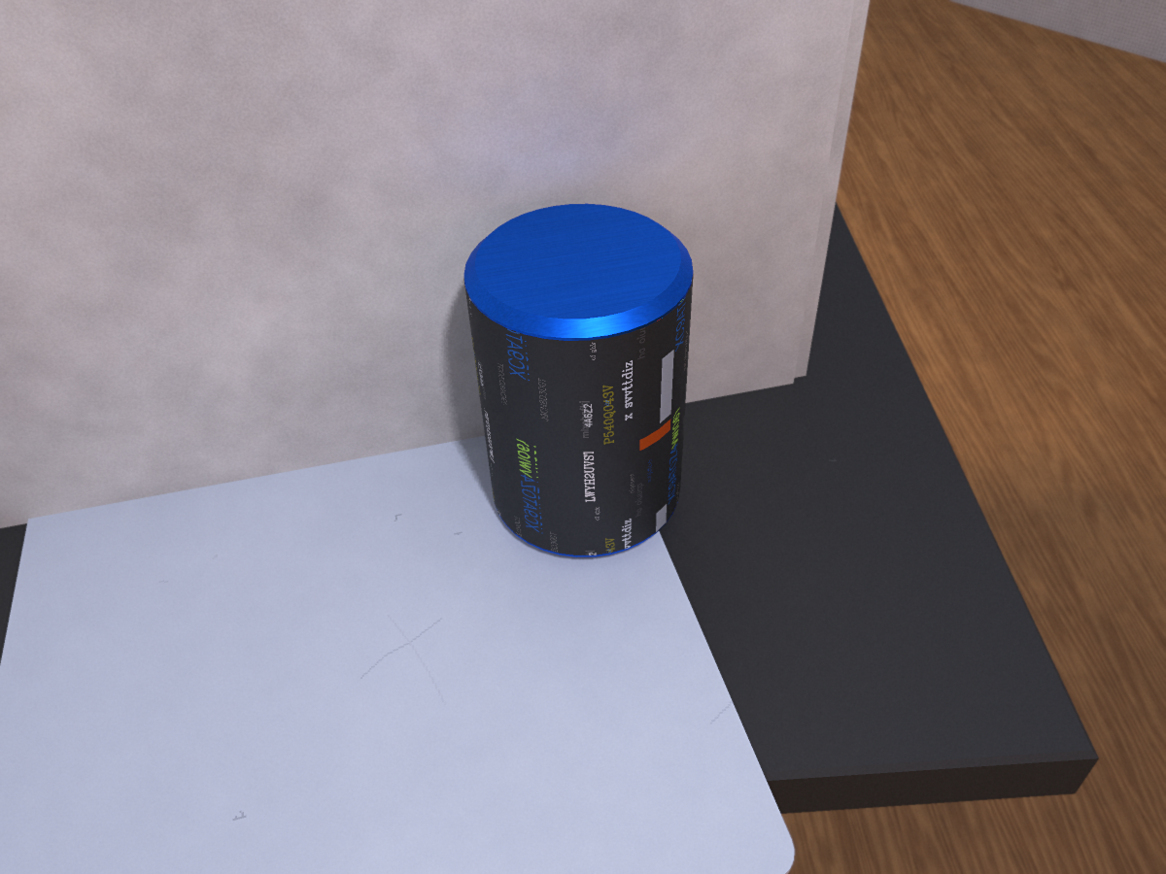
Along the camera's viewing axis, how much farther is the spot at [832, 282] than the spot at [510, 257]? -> Roughly 17.8 centimetres.
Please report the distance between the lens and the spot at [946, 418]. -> Roughly 165.4 centimetres.
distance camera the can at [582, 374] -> Roughly 30.0 centimetres.
